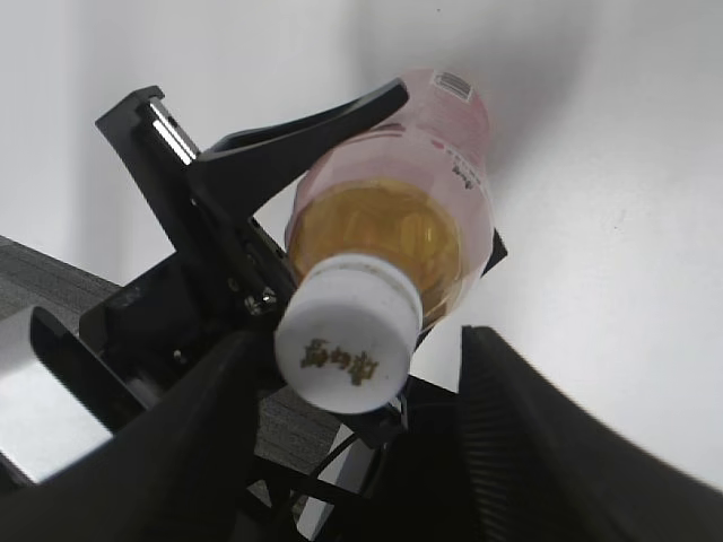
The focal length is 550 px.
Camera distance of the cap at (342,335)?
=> 10.5cm or so.
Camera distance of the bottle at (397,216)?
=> 13.0cm or so.
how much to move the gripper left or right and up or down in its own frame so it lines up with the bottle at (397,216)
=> The gripper should go 1.0cm right and 2.7cm up.
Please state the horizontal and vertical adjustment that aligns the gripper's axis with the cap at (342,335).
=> Approximately 0.3cm left and 1.5cm up.
